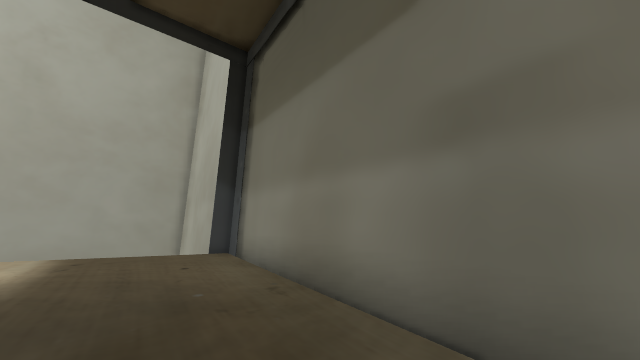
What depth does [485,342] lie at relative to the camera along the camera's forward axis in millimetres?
125

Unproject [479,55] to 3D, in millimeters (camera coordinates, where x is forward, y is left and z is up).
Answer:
(146, -95, 74)

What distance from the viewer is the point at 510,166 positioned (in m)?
0.13

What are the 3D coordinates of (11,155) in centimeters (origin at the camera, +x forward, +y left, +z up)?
(74.4, 93.3, 7.4)

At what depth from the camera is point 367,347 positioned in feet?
0.42

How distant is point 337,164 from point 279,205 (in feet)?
0.41

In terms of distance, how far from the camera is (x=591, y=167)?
0.10 metres

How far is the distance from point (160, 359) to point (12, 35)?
48.63 inches

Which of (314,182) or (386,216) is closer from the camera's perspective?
(386,216)

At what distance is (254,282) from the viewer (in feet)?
0.82

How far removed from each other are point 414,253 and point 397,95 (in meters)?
0.12

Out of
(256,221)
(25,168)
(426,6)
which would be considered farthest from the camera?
(25,168)

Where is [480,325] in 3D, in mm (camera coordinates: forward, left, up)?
(128, -84, -76)

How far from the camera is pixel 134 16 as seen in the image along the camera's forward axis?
41.2cm

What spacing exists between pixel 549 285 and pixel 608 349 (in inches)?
0.98

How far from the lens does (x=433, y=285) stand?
0.493ft

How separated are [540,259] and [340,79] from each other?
8.52 inches

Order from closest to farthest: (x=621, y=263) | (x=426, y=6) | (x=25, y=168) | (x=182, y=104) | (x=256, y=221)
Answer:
(x=621, y=263) → (x=426, y=6) → (x=256, y=221) → (x=25, y=168) → (x=182, y=104)

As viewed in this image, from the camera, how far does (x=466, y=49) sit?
0.15m

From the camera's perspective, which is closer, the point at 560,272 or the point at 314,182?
the point at 560,272

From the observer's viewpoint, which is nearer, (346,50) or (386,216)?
(386,216)

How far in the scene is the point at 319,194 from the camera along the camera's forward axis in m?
0.26

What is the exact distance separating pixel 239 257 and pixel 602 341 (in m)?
0.42
